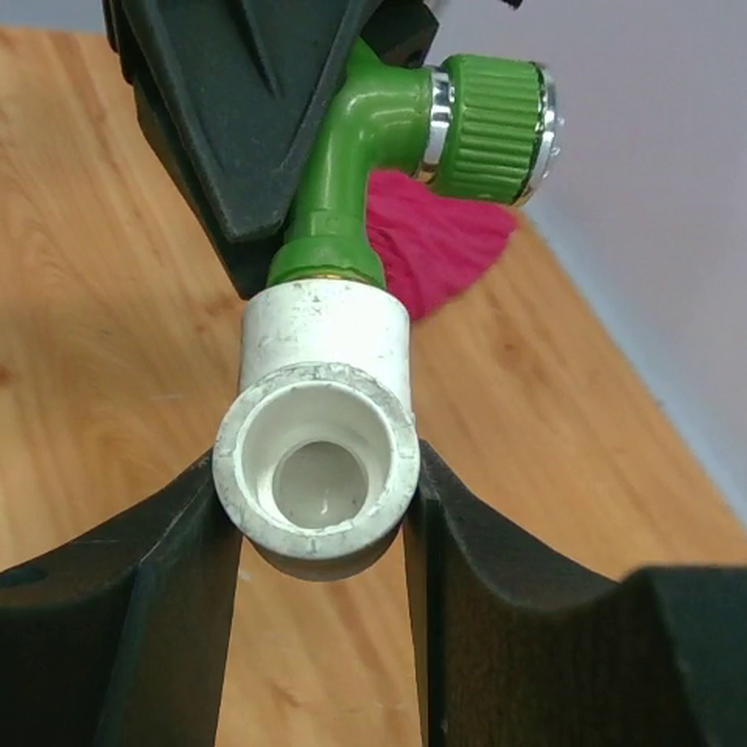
[request] If the arm must stay on the far side of the ribbed round knob from the fitting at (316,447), which side of the ribbed round knob should it be on, right or left?
[reply] Right.
[request] Which of the ribbed round knob or the fitting leaves more empty space between itself and the top of the image?
[reply] The fitting.
[request] Would the test x > width / 2 evaluate to true for the ribbed round knob?
[reply] Yes.
